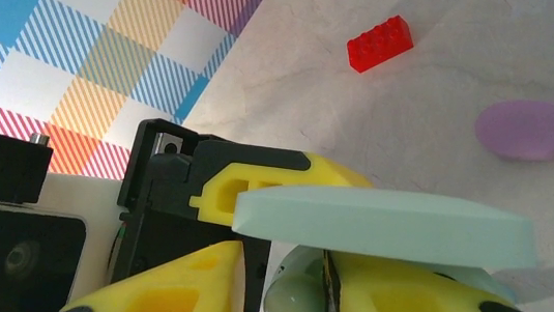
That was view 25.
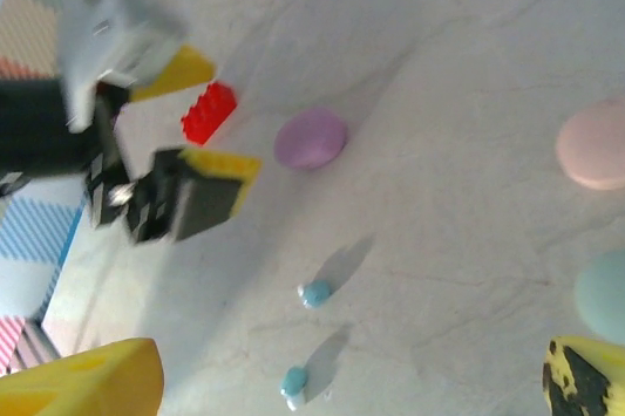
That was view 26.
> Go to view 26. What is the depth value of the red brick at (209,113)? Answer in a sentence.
The red brick at (209,113) appears at a camera distance of 464 millimeters.
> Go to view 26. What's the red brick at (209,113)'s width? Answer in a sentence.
Width-wise, the red brick at (209,113) comes in at 37 millimeters.
